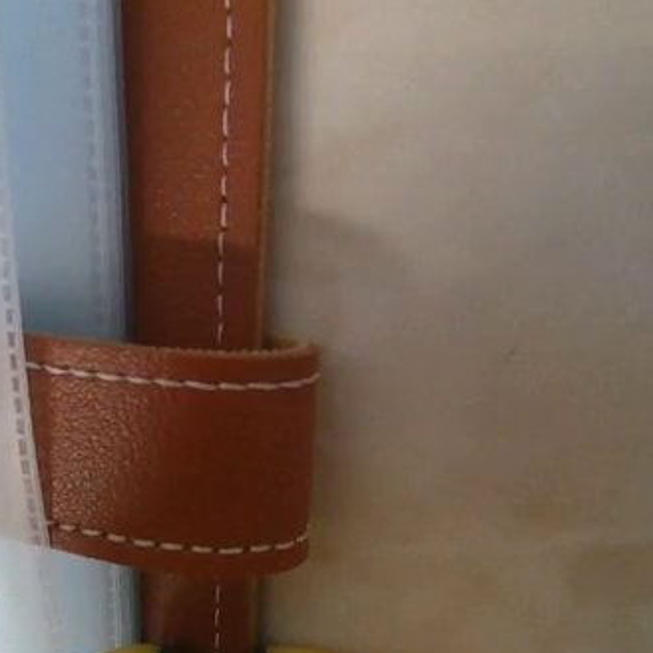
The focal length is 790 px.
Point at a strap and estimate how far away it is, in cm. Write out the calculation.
Position in the image: (174, 448)
Endpoints: (37, 454), (310, 461)
Apparent size = sqrt((310 - 37)^2 + (461 - 454)^2) = 273 px
Actual size: about 2.6 cm
Depth = focal length * actual size / apparent size = 790 * 2.6 / 273 = 7.5 cm
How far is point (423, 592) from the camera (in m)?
0.083
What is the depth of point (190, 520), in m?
0.074
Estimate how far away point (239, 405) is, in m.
0.070
